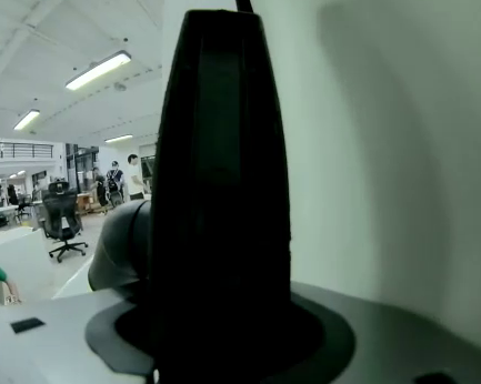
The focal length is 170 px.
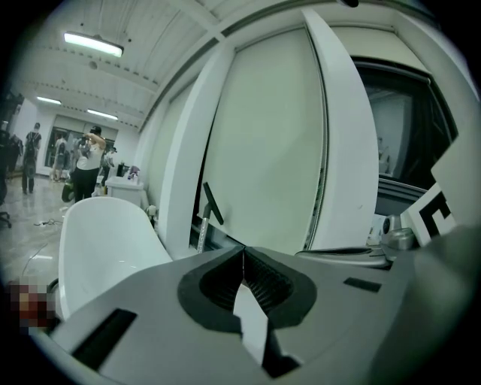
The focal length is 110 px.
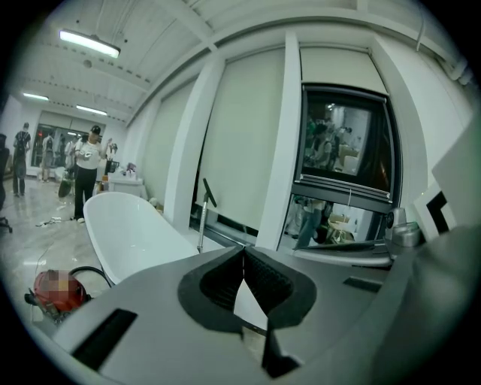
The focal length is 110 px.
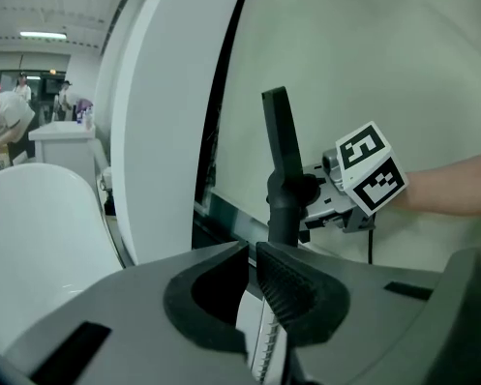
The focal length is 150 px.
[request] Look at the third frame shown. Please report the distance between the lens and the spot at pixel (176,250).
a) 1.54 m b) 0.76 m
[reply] b) 0.76 m
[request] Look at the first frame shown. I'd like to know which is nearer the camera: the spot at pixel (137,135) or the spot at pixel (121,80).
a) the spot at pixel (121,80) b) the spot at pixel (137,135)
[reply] a) the spot at pixel (121,80)
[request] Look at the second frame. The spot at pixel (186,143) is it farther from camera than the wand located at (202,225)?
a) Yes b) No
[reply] a) Yes
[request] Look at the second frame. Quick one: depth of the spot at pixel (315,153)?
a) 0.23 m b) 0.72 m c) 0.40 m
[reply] c) 0.40 m
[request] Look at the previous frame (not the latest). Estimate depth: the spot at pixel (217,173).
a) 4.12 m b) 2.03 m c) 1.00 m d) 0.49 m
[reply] c) 1.00 m
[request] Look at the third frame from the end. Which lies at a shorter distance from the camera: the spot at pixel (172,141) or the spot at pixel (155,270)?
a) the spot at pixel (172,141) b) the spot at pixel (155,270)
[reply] b) the spot at pixel (155,270)
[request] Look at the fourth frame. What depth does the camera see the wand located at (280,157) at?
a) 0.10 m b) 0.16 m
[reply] b) 0.16 m
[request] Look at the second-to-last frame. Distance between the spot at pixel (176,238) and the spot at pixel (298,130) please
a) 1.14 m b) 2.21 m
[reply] a) 1.14 m
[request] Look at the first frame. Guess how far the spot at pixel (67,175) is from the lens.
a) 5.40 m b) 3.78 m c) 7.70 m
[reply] b) 3.78 m
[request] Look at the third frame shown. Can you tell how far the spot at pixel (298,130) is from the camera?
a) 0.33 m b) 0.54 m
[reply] b) 0.54 m
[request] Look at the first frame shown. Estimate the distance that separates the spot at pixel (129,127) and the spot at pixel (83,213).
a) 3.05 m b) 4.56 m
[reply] a) 3.05 m
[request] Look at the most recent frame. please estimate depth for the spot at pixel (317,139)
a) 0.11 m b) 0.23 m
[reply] b) 0.23 m
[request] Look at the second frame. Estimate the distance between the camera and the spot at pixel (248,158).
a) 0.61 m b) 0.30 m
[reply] a) 0.61 m
